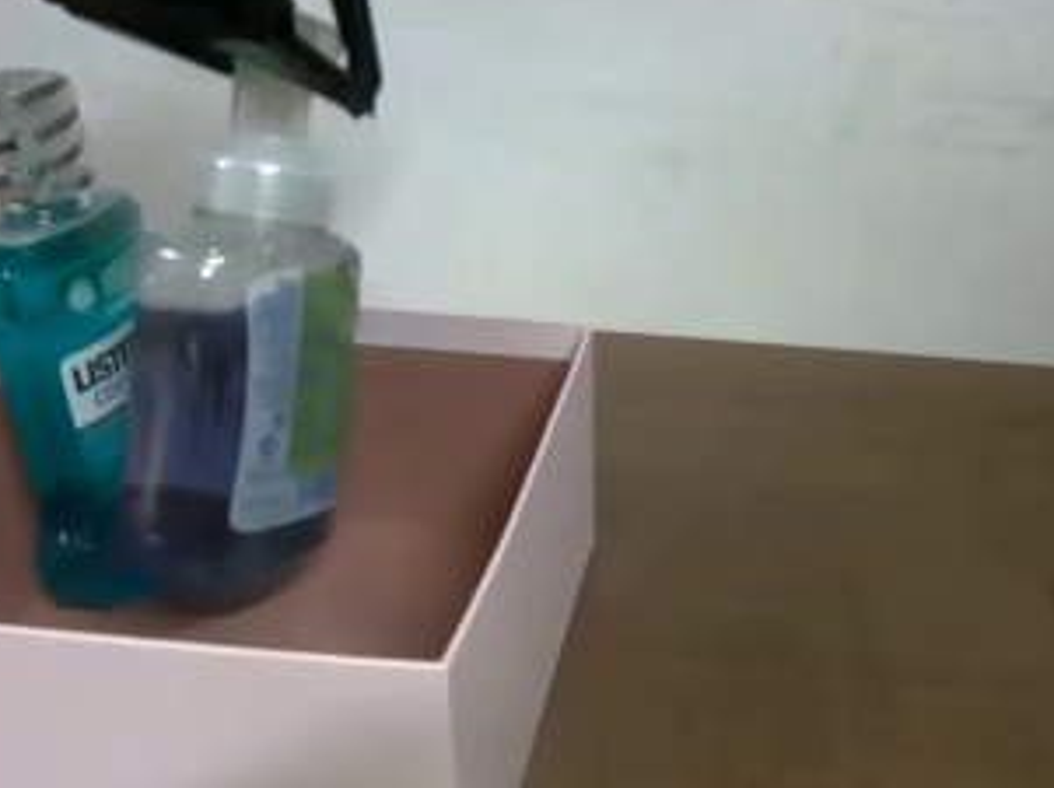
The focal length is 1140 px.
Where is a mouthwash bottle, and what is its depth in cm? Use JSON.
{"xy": [47, 264], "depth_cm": 34.0}
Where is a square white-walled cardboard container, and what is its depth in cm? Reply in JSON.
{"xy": [295, 782], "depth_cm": 25.9}
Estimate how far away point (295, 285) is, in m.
0.33
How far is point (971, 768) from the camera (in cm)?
34.8
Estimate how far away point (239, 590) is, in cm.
37.1
